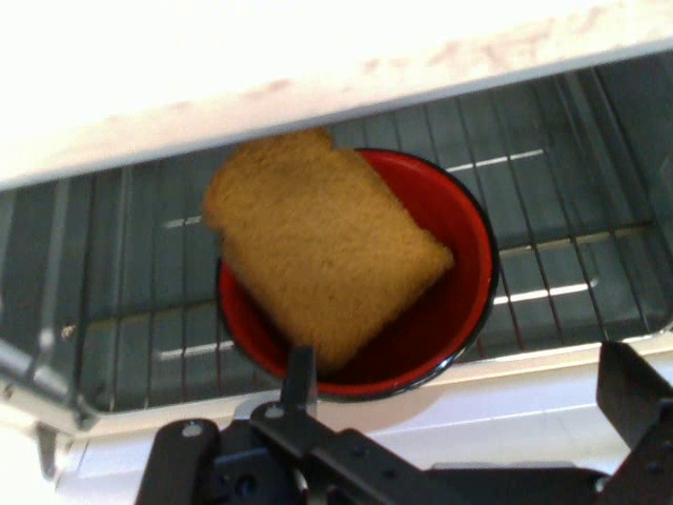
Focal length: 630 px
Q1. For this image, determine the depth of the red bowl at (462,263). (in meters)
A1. 0.357 m

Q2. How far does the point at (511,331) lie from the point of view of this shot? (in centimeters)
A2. 40.9 cm

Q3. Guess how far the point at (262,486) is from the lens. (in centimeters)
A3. 11.6 cm

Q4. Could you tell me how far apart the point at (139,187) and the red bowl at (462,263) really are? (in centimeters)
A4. 27.9 cm

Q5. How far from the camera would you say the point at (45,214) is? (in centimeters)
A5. 40.9 cm

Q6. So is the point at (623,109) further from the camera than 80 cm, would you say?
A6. nope

